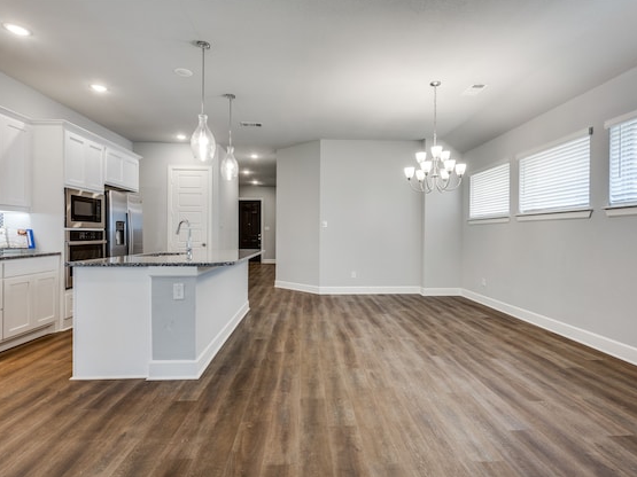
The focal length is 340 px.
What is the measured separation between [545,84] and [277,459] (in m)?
4.11

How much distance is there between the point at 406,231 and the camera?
20.3 ft

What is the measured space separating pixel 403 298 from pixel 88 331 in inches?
176

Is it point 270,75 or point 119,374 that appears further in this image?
point 270,75

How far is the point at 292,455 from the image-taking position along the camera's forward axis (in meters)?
1.72

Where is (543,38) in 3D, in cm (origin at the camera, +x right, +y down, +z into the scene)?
(185, -165, 273)

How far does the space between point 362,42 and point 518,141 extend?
2894 mm

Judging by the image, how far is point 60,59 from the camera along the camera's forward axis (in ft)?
10.9

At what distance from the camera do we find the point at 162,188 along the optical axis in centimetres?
630

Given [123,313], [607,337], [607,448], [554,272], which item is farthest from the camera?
[554,272]

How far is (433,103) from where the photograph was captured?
4322 mm

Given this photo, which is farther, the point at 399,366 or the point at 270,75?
the point at 270,75

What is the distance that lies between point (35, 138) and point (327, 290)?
179 inches

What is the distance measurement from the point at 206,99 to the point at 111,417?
11.8 feet

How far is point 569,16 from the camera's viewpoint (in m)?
2.43

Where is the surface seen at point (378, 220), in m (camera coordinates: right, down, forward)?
(1.11, -0.33, 6.21)

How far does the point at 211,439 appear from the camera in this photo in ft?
6.09

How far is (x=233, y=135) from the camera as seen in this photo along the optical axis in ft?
19.6

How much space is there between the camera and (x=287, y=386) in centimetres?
249

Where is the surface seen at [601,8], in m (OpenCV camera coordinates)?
(1.98, -1.60, 2.30)

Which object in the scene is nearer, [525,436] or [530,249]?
[525,436]

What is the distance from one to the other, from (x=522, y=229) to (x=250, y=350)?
3776 mm

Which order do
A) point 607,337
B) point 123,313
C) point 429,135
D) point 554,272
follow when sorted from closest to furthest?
point 123,313, point 607,337, point 554,272, point 429,135
